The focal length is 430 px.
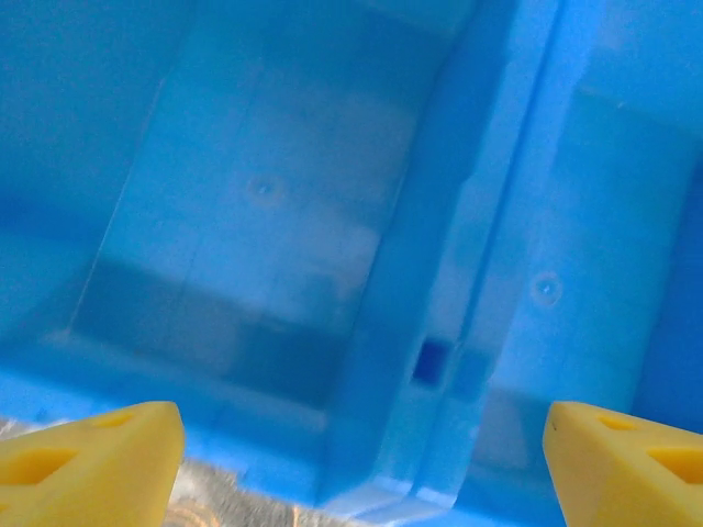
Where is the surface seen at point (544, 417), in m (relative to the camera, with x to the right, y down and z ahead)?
(0.096, 0.079, 0.220)

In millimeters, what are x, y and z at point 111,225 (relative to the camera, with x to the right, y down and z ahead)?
(-117, -18, 204)

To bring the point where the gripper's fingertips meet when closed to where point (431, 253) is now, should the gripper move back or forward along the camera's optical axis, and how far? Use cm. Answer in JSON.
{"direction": "forward", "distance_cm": 2.5}

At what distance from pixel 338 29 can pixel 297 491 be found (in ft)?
0.70

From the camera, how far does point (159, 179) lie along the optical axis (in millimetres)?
207

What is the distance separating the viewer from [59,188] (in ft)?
0.53

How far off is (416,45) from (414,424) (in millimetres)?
197

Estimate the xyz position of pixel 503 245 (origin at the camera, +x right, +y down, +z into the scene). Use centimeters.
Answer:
(3.7, -0.5, 10.7)

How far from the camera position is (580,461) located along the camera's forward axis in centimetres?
7.9

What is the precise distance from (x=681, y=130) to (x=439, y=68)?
5.51 inches

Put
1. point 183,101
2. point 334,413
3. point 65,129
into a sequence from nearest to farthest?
point 65,129
point 334,413
point 183,101

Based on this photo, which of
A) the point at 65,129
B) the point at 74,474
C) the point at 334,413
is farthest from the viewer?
the point at 334,413

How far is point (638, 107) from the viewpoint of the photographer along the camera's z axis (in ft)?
0.77

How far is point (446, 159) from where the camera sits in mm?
140

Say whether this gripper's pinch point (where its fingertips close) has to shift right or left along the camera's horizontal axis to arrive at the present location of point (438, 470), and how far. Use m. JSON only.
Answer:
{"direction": "right", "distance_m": 0.018}

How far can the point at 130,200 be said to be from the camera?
0.20 metres

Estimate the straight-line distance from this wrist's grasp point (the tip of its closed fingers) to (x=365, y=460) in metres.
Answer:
0.03

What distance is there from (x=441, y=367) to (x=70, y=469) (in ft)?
0.25

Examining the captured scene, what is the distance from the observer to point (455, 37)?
21.9 centimetres

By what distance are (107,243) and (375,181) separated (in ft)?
0.44

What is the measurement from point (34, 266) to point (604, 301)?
0.26 m

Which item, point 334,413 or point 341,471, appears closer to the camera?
point 341,471

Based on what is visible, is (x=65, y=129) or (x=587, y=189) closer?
(x=65, y=129)

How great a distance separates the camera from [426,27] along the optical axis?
22.6 centimetres

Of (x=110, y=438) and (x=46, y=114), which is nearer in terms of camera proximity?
(x=110, y=438)

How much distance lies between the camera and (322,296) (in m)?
0.21

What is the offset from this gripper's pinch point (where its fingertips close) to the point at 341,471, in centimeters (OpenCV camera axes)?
(-0.6, 2.9, 4.0)
